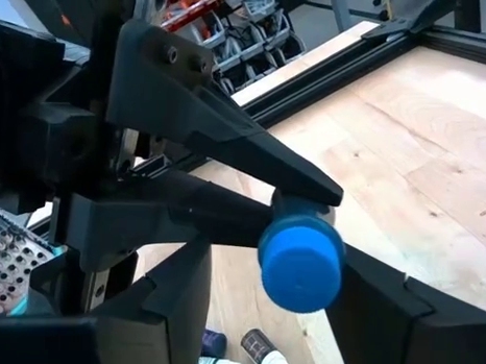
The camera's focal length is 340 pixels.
If the image is read out row by row starting from the top, is the small bottle at (x=270, y=360) reached after the bright blue cap at (x=300, y=251)?
Yes
Does reaching the bright blue cap at (x=300, y=251) with the camera take a longer move than reaching the small bottle at (x=270, y=360)?
No
